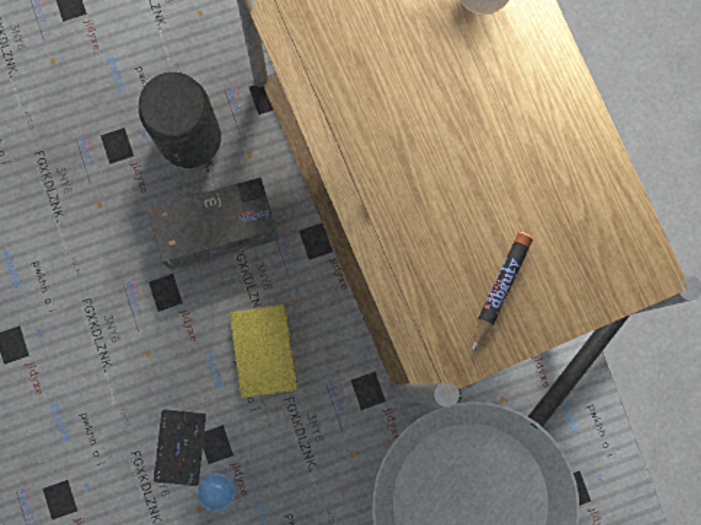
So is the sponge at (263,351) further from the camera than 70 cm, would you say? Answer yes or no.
Yes
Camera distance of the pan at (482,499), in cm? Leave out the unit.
118.9
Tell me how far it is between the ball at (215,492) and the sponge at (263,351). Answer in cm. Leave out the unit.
17.1
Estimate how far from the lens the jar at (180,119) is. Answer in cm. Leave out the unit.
108.5
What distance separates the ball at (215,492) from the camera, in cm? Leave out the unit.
114.3
